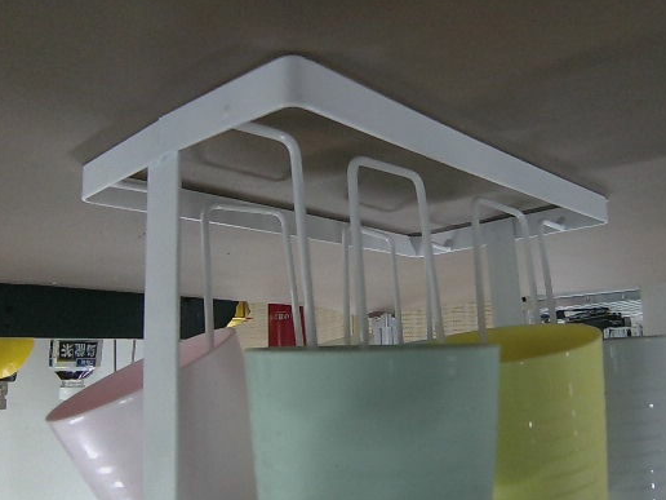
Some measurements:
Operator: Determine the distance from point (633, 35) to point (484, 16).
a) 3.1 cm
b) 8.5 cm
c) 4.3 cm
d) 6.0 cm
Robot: c
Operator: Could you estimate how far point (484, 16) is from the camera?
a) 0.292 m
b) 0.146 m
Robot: b
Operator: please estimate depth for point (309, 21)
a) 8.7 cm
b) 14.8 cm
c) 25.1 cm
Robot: b
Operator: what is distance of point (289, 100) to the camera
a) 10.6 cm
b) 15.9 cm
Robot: b
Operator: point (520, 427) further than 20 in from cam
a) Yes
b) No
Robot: b
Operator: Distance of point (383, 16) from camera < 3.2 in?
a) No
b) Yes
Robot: a
